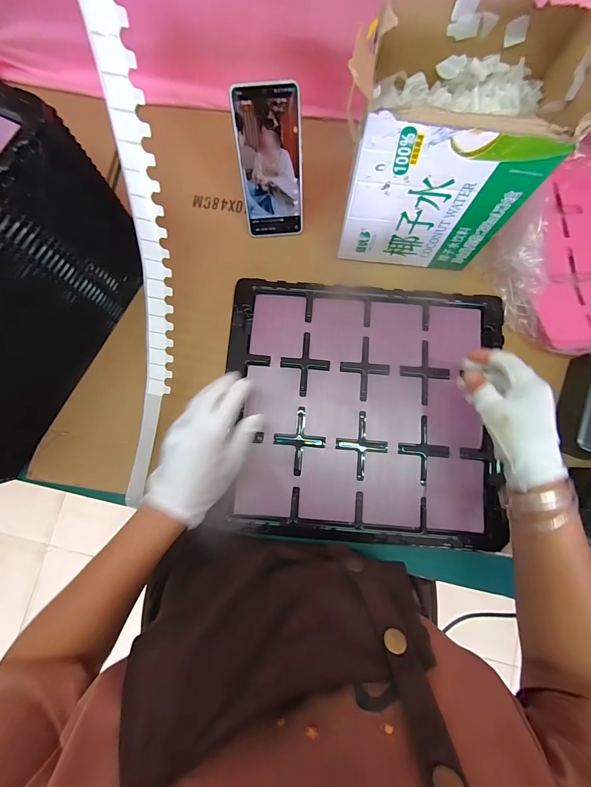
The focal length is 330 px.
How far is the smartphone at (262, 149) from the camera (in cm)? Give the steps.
Opposite edges: (264, 82), (273, 236)
Actual size across the view ≈ 19.7 cm
Size in pixels = √((273 − 264)² + (236 − 82)²) = 154 px
Depth = focal length × actual size / size in pixels = 330 × 19.7 / 154 = 42.2 cm
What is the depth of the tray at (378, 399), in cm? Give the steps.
Opposite edges: (212, 515), (504, 515)
Actual size across the view ≈ 38.6 cm
Size in pixels = 504 − 212 = 292 px
Depth = focal length × actual size / size in pixels = 330 × 38.6 / 292 = 43.6 cm
